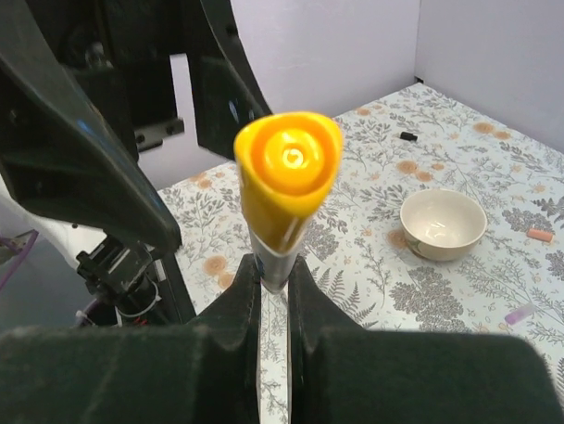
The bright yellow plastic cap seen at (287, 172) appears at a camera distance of 5.9 centimeters.
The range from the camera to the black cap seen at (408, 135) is 75.9 centimeters.
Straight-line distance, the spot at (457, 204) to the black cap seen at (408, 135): 26.0 centimeters.
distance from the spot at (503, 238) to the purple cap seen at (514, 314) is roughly 13.3 centimeters
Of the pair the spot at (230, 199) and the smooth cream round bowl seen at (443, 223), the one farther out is the spot at (230, 199).
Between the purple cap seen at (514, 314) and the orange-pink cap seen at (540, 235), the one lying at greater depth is the orange-pink cap.
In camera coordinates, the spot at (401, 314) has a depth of 49.0 centimeters.
